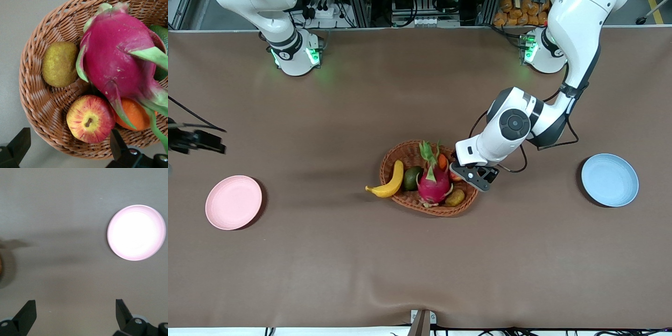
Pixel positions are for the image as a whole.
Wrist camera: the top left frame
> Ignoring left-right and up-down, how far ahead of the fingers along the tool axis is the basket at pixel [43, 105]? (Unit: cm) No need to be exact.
Roughly 4cm.
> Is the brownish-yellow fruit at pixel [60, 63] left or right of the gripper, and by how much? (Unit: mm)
Left by 15mm.
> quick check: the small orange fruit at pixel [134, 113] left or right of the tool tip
Right.
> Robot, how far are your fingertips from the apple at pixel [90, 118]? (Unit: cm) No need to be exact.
Roughly 4cm.
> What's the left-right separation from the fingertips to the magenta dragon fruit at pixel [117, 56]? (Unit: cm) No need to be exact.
Right by 5cm.
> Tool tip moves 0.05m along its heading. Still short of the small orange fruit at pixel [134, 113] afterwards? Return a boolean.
False
